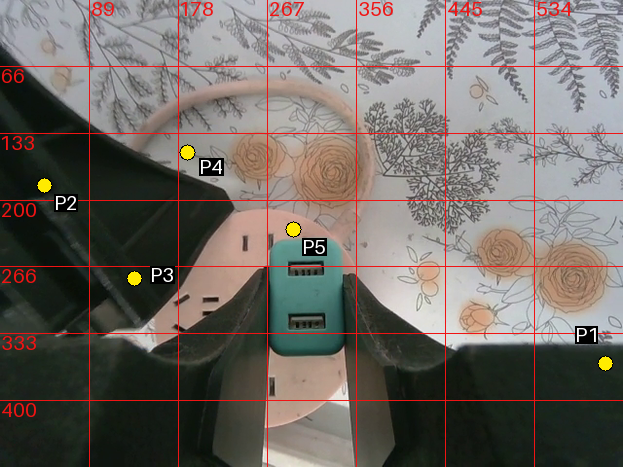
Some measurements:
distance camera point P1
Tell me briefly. About 3.4 centimeters.
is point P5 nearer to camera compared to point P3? no
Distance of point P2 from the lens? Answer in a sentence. Its depth is about 10.7 centimeters.
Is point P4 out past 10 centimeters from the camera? yes
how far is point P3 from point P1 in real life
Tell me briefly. About 12.2 centimeters.
